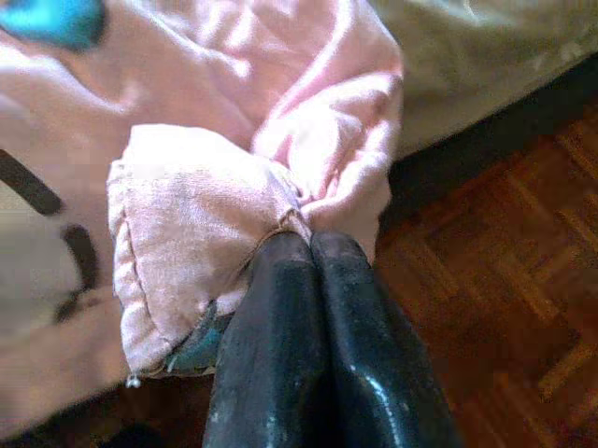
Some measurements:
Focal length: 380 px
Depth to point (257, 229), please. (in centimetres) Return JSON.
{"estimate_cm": 9.8}

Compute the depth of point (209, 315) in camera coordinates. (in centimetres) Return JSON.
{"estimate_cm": 9.4}

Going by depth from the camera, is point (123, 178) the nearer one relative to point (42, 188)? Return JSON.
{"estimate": true}

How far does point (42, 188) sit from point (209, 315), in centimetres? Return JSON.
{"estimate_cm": 11.5}

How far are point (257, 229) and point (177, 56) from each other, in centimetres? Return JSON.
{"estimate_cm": 11.2}

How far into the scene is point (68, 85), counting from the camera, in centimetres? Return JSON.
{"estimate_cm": 15.6}

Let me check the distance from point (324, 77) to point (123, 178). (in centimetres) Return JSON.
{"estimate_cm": 9.7}

